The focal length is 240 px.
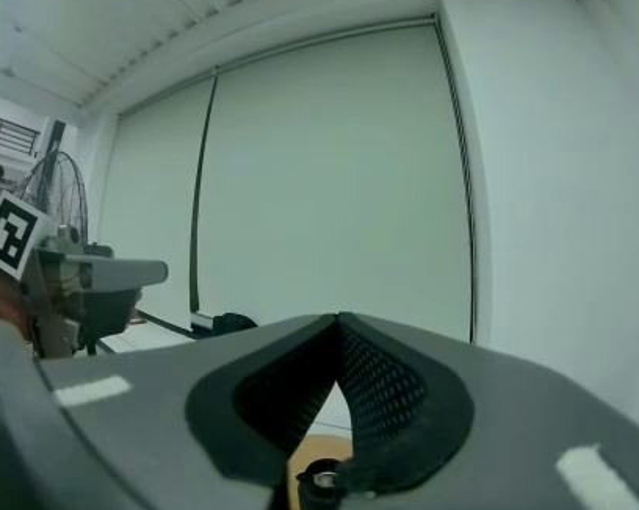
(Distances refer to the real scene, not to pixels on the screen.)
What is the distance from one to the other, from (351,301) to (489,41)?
150.1 cm

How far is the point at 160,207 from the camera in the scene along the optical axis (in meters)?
1.730

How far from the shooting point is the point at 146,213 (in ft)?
5.940

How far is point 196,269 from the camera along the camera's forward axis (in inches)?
62.57

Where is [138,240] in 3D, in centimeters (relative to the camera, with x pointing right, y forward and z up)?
(-160.3, 186.0, 5.5)

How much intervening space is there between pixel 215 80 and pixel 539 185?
88.77 inches

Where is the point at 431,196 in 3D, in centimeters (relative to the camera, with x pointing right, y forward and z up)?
(54.2, 103.9, 26.7)

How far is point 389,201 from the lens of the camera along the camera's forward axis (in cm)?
111.3

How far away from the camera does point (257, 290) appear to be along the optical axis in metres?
1.412

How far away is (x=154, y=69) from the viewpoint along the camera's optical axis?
1503mm

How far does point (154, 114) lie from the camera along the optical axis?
1.818m

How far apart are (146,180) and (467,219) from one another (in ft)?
8.080

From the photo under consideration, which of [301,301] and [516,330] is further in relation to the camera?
[301,301]

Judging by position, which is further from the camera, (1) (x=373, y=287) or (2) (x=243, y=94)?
(2) (x=243, y=94)

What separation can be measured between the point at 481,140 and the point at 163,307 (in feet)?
7.635

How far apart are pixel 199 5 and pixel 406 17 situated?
156.7 cm

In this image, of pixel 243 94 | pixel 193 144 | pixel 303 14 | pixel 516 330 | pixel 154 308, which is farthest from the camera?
pixel 154 308

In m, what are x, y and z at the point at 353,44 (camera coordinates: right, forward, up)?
(0.197, 1.097, 1.312)

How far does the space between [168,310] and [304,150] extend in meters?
1.586

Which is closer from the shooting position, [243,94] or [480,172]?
[480,172]

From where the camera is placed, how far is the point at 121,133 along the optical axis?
6.810 feet

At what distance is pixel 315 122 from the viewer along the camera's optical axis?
48.05 inches

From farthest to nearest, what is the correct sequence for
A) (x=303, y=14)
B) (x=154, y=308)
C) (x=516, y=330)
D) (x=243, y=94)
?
1. (x=154, y=308)
2. (x=243, y=94)
3. (x=303, y=14)
4. (x=516, y=330)
